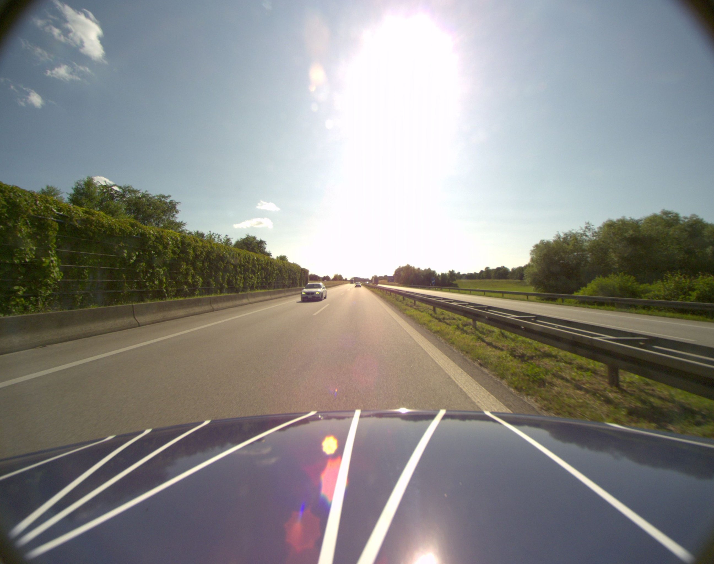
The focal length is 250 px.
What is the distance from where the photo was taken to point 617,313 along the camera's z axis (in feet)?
46.9

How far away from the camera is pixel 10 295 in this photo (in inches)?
290

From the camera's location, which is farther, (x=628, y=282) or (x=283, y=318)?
(x=628, y=282)

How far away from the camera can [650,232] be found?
110 feet

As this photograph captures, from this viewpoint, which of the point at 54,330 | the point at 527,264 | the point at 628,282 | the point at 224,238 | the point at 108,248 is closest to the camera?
the point at 54,330

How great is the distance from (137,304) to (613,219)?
216ft

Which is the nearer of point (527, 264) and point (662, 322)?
point (662, 322)

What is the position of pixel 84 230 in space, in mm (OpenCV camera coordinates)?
(-10200, -2035, 9350)

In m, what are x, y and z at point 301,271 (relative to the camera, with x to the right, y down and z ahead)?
(-9.86, -2.26, 43.37)

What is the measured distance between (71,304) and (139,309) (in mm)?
2084

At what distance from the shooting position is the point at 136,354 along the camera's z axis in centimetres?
625

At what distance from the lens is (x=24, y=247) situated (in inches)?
302

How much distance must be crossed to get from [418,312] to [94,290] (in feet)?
45.1

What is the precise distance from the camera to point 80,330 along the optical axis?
7786mm

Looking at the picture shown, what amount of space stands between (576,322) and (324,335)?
1017cm

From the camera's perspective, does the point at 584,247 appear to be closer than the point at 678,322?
No

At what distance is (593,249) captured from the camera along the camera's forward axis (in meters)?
36.7

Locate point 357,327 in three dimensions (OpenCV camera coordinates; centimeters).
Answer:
(-3, 155, 915)

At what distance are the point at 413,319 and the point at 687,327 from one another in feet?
34.3

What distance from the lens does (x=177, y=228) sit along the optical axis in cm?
4559

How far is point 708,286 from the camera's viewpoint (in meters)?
13.2

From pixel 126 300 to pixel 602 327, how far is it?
1951cm

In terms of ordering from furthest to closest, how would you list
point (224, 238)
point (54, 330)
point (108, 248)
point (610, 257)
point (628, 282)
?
point (224, 238)
point (610, 257)
point (628, 282)
point (108, 248)
point (54, 330)
